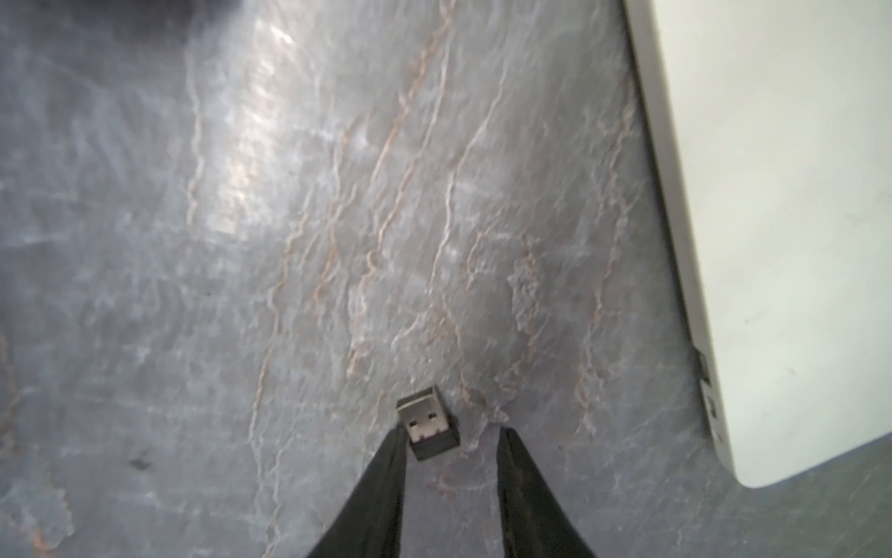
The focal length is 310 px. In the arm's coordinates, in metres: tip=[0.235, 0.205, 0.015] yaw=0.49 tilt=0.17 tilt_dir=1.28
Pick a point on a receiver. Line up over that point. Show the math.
Receiver: at (427, 423)
Going straight down, the gripper lands at: (449, 442)
Gap right in the picture ≈ -0.007 m
Gap up in the picture ≈ 0.008 m
Picture right, in the arm's axes = (cos(yaw), sin(yaw)) = (cos(0.49), sin(0.49)) = (0.882, 0.471)
Picture up, in the arm's axes = (-sin(yaw), cos(yaw)) = (-0.471, 0.882)
Move = gap right · picture right + gap up · picture up = -0.007 · (0.882, 0.471) + 0.008 · (-0.471, 0.882) = (-0.010, 0.004) m
Target = tip + move = (0.235, 0.205) + (-0.010, 0.004) = (0.225, 0.209) m
Distance to move = √((-0.010)² + 0.004²) = 0.011 m
Lined up to begin with (within 0.02 m)? 0.011 < 0.02, so yes
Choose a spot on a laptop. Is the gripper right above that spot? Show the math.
Laptop: at (796, 217)
Going straight down, the gripper lands at: (449, 442)
Gap right in the picture ≈ 0.080 m
Gap up in the picture ≈ 0.066 m
Picture right, in the arm's axes = (cos(yaw), sin(yaw)) = (cos(0.49), sin(0.49)) = (0.882, 0.471)
Picture up, in the arm's axes = (-sin(yaw), cos(yaw)) = (-0.471, 0.882)
Move = gap right · picture right + gap up · picture up = 0.080 · (0.882, 0.471) + 0.066 · (-0.471, 0.882) = (0.039, 0.096) m
Target = tip + move = (0.235, 0.205) + (0.039, 0.096) = (0.274, 0.301) m
Distance to move = √(0.039² + 0.096²) = 0.104 m
Lined up (within 0.02 m)? 0.104 ≥ 0.02, so no
